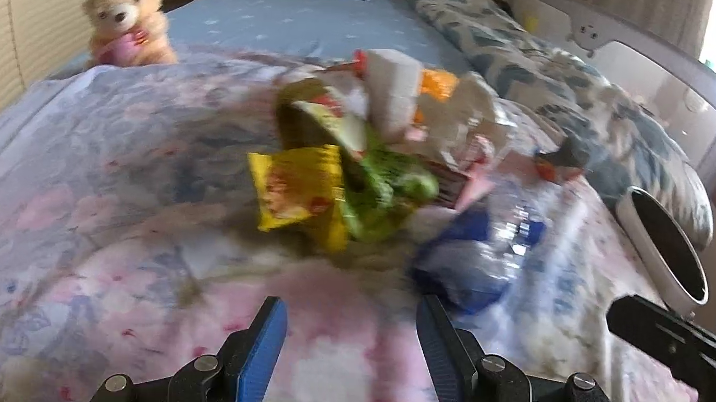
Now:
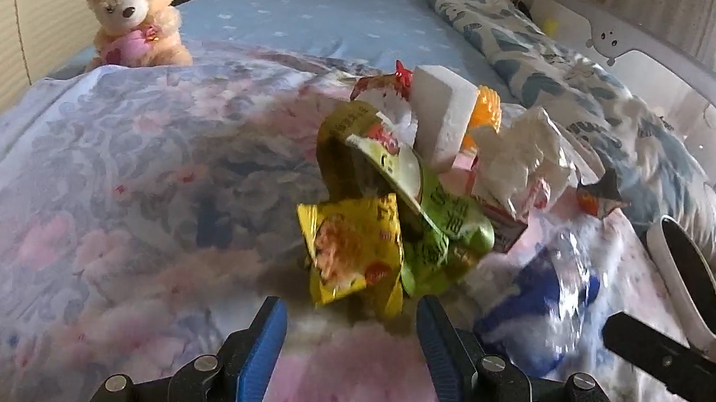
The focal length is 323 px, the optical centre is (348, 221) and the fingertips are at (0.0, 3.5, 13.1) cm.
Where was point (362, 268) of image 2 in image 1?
[306, 202]
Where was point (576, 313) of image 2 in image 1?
[508, 244]
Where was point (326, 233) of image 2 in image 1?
[276, 176]
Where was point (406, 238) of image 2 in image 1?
[350, 187]
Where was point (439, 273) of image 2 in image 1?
[384, 219]
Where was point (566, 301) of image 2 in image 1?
[499, 233]
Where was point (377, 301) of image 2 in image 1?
[319, 233]
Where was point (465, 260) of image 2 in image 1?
[406, 206]
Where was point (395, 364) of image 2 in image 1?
[339, 294]
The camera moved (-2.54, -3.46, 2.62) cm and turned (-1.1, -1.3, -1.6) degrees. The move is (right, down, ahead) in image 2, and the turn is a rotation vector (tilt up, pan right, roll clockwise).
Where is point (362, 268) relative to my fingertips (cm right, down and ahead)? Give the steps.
In image 1: (306, 202)
Lens distortion: small
Corrected for the turn = (306, 202) rotated by (1.1, 1.3, 1.6) degrees = (314, 195)
Shift in y = 195 - 268 = -73 px
Pixels from centre = 195 - 221 = -26 px
Depth = (focal length * move down - pixels from centre * move ahead) / shift = (323 * (-3.46) - (-26) * 2.62) / (-73) = (-1117.58 - (-68.12)) / (-73) = -1049.46 / (-73) = 14.4 cm
Right of the camera = (x - centre x) * depth / focal length = (362 - 348) * 14.4 / 323 = 0.6 cm
Down from the camera = (y - centre y) * depth / focal length = (268 - 221) * 14.4 / 323 = 2.1 cm
From the fingertips = (right, down, depth) - fingertips = (0.6, 2.1, 14.4) - (0.0, 3.5, 13.1) = (0.6, -1.4, 1.3) cm
Between the fingers? no
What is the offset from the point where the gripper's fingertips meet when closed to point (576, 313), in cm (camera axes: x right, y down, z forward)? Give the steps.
In image 1: (508, 244)
Lens distortion: too large to triangulate
Depth by eye ~ 13.1 cm
Right of the camera ~ 11.8 cm
Down from the camera ~ 4.8 cm
From the fingertips = (right, down, depth) - fingertips = (11.8, 4.8, 13.1) - (0.0, 3.5, 13.1) = (11.8, 1.3, 0.0) cm
Between the fingers? no
